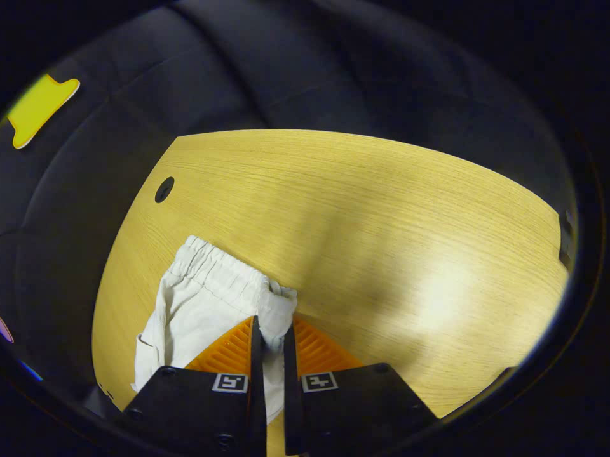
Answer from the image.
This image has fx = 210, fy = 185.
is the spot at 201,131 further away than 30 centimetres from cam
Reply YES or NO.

YES

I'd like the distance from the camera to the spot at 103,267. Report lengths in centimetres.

31.1

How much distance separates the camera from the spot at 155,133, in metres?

0.328

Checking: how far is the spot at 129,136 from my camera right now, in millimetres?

266

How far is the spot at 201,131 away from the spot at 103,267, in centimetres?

49.9

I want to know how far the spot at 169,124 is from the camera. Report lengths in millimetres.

348

